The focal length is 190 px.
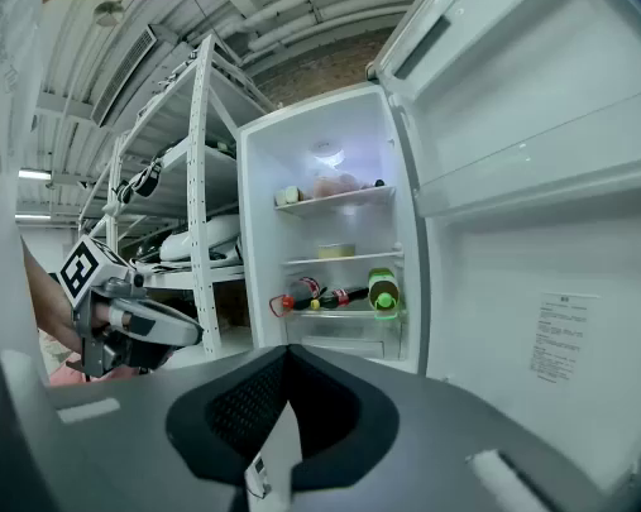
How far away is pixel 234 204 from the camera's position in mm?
1095

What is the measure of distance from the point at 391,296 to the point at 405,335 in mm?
122

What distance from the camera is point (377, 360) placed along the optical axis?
53.5 cm

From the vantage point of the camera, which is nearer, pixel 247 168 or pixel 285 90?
pixel 247 168

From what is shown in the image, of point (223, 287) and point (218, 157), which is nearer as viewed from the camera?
point (218, 157)

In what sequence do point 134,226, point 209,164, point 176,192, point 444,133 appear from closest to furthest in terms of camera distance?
point 444,133 < point 209,164 < point 176,192 < point 134,226

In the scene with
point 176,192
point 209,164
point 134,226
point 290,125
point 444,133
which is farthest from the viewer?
point 134,226

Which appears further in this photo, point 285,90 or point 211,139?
point 285,90

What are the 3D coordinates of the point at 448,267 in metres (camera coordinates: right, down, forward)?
(0.206, 0.018, 0.286)

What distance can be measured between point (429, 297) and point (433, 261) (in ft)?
0.220

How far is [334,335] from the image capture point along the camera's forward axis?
1.983ft

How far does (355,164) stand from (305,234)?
0.391m

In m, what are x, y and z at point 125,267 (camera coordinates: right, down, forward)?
(-0.250, 0.016, 0.172)

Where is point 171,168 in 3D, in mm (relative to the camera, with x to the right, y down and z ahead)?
(-506, -306, 502)

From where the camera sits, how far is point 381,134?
1.792 ft

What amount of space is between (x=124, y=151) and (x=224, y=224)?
3.126ft

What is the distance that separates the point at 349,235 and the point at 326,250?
0.253 meters

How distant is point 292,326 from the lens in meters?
0.655

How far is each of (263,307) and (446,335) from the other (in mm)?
461

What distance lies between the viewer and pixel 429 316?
0.326m

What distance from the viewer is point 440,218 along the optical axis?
11.13 inches

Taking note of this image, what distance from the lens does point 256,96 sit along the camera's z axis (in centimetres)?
78.5

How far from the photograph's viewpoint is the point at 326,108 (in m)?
0.451
